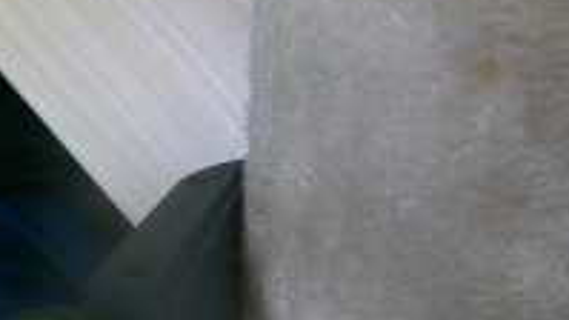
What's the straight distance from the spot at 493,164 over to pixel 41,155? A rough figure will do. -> 13 in
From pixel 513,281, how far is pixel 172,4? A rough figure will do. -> 6 in
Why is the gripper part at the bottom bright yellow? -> It isn't yellow; it's dark grey.
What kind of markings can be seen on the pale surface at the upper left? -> It has faint, straight streaks like wood grain running diagonally.
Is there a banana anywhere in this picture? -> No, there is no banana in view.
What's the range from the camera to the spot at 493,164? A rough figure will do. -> 2 in
